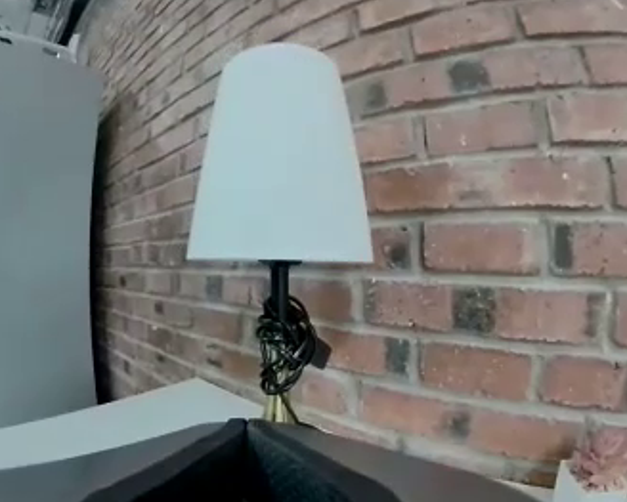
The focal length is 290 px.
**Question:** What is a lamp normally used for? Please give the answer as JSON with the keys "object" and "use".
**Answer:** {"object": "lamp", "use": "giving light to a room or surface"}

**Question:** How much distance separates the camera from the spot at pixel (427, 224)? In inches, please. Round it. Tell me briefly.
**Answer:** Approximately 12 in.

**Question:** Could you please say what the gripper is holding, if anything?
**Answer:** Nothing that can be seen.

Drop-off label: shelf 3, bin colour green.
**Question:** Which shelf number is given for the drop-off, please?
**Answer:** The drop-off is on shelf 3.

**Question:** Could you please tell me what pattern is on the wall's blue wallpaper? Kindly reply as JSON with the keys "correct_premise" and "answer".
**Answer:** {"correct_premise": false, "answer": "The wall has no blue wallpaper; it is made of reddish brick."}

